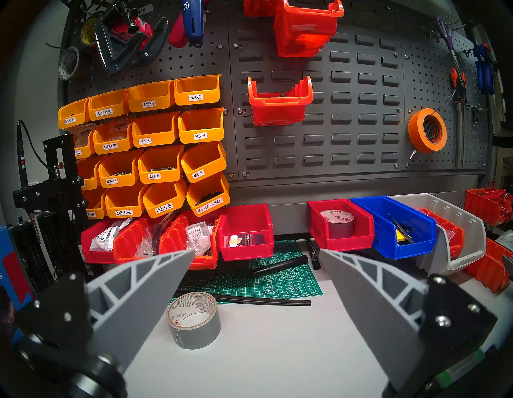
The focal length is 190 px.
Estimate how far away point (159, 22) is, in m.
0.273
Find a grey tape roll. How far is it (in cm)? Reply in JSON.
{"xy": [193, 314], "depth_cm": 34.9}
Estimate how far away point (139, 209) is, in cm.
42.3
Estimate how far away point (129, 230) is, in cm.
38.7
